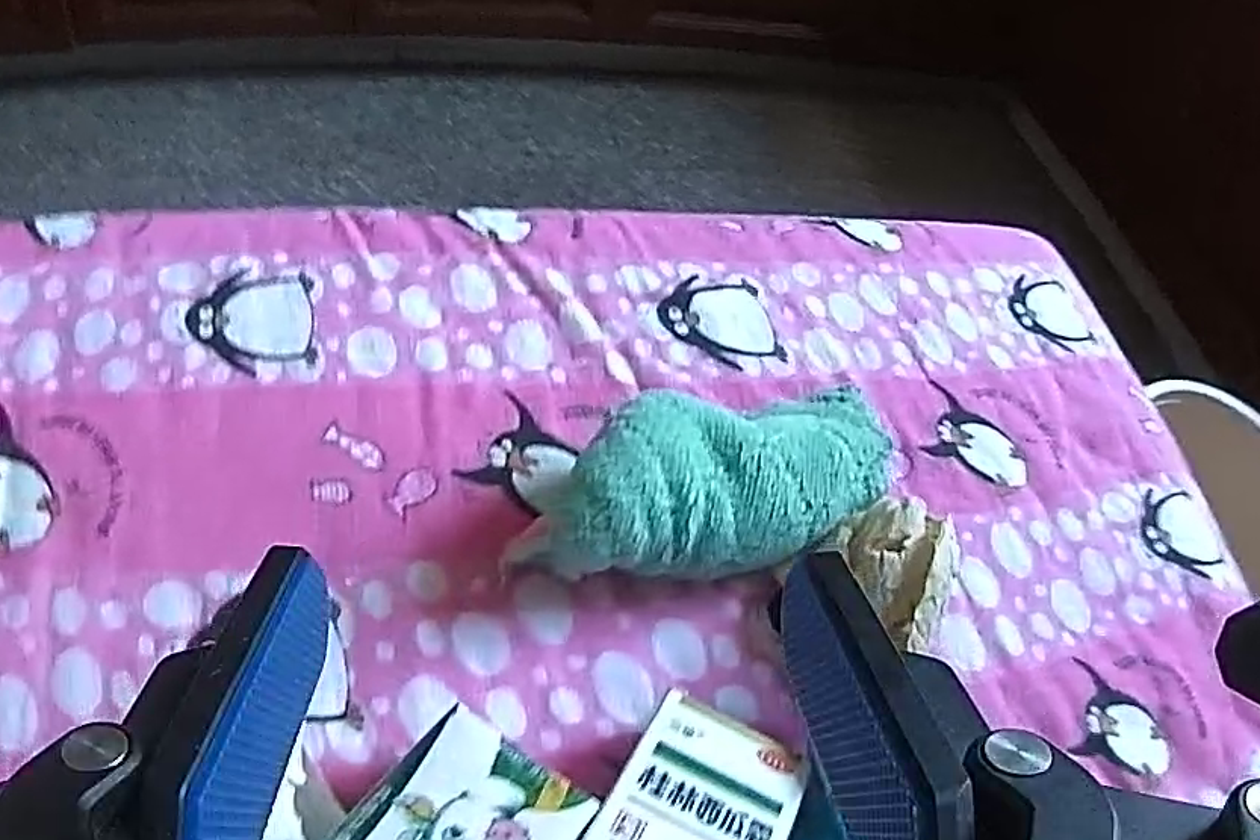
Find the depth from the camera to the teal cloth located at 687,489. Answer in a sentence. From where the picture was taken, the teal cloth located at 687,489 is about 282 millimetres away.
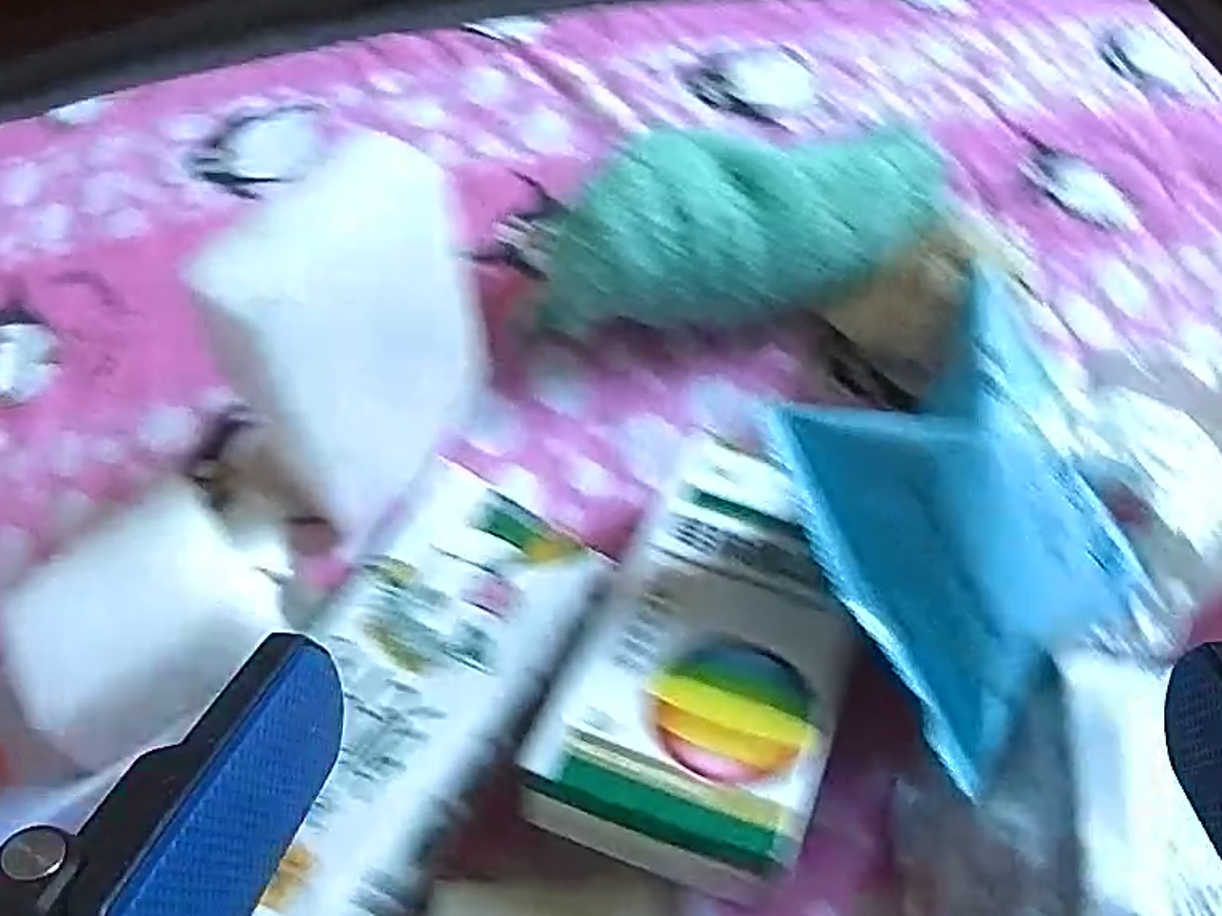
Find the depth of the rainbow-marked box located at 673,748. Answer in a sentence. From where the picture was taken, the rainbow-marked box located at 673,748 is about 179 millimetres away.
